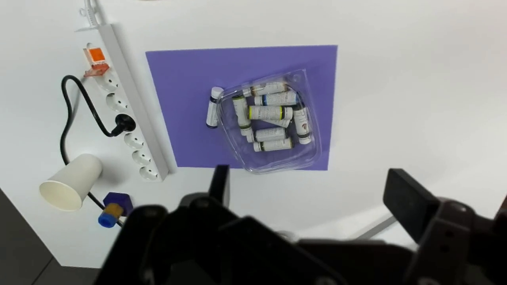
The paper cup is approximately 8 centimeters in width.
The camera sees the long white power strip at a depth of 47 centimeters.
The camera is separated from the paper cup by 63 centimeters.
